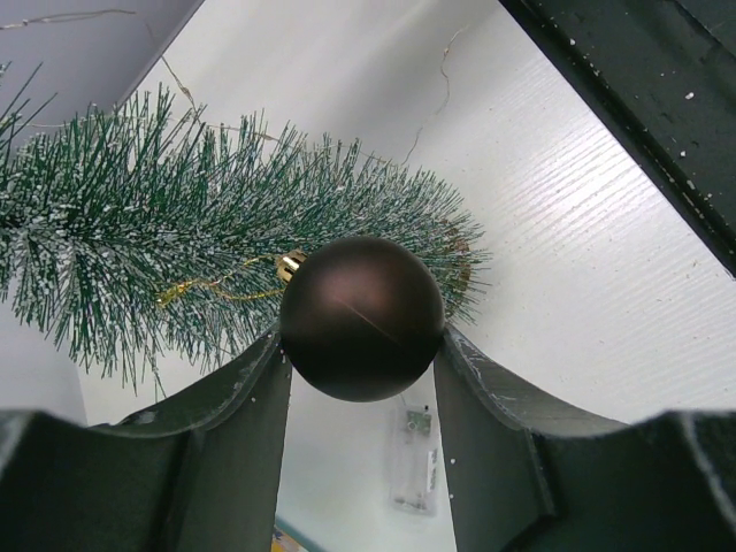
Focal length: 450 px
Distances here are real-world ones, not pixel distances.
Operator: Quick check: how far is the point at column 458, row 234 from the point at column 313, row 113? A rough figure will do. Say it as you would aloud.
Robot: twenty-one centimetres
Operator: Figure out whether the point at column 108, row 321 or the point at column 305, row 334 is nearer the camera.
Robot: the point at column 305, row 334
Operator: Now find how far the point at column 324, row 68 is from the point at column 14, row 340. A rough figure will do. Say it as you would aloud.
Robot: fifty-seven centimetres
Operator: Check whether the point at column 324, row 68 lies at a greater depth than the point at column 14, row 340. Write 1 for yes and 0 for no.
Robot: 0
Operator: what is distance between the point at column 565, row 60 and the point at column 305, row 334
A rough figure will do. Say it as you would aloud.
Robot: thirty-two centimetres
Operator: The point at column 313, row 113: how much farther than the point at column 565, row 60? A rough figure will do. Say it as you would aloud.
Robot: twelve centimetres
